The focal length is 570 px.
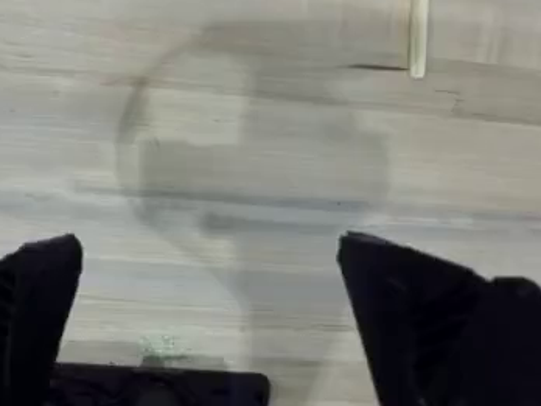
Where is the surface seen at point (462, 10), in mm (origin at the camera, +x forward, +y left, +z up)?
(473, -150, 153)

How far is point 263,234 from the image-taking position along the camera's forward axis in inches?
19.02

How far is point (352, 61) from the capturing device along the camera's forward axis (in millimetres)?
465

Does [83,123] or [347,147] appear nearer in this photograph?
[83,123]

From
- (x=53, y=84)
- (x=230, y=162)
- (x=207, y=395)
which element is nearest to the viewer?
(x=53, y=84)

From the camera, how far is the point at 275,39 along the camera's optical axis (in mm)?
450

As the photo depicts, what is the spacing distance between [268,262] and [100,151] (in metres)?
0.168

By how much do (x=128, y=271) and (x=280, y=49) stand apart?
0.220 m

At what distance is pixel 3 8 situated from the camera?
0.407 metres

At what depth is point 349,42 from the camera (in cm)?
46.2

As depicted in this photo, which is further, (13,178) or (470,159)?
(470,159)

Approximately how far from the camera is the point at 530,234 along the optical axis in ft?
1.739

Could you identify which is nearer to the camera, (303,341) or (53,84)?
(53,84)

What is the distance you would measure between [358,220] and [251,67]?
15.7 centimetres

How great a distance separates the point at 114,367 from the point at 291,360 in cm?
15.8

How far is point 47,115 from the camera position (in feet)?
1.409

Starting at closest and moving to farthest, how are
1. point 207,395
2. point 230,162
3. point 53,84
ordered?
point 53,84
point 230,162
point 207,395

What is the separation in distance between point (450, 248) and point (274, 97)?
0.206 meters

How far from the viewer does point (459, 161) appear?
0.501 metres

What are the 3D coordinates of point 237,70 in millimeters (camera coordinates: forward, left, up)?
(450, 27, 104)

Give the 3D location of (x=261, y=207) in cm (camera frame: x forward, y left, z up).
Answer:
(47.8, 0.8, -0.4)

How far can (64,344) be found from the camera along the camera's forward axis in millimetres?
472

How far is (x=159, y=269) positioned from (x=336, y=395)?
20.4 cm
